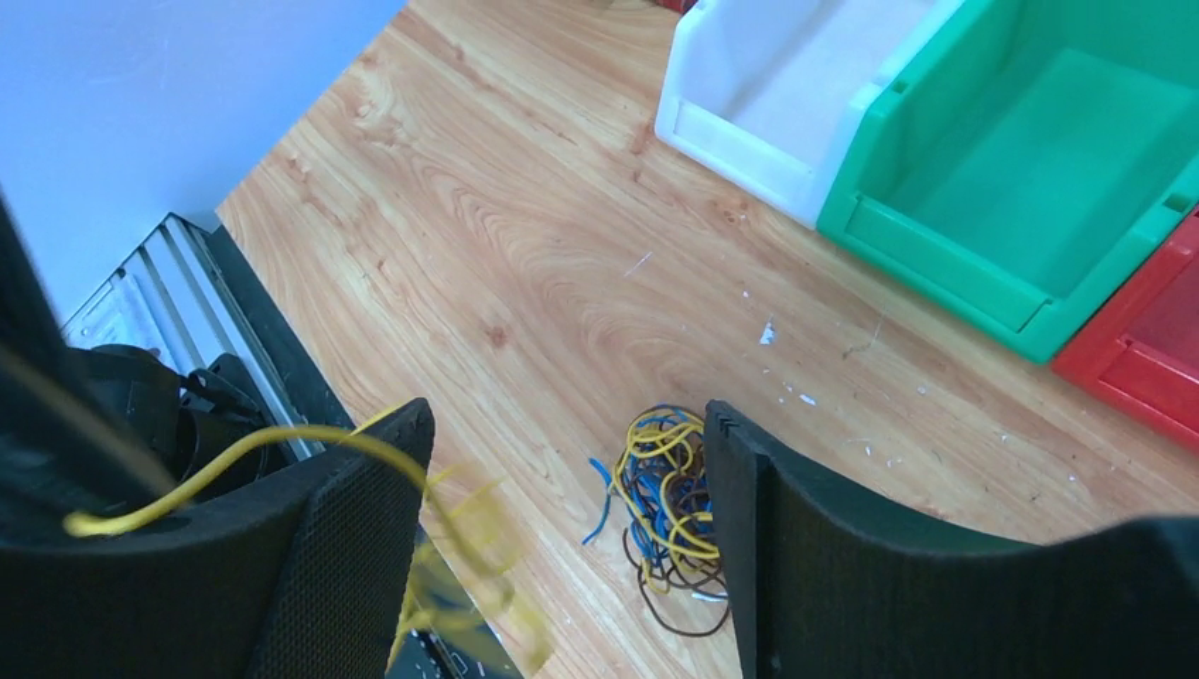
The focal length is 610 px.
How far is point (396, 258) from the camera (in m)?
0.464
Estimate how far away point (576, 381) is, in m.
0.373
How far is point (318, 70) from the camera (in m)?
0.594
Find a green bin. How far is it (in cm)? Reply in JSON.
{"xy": [1017, 183], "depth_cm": 31.4}
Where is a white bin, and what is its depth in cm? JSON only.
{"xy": [785, 64], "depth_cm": 39.1}
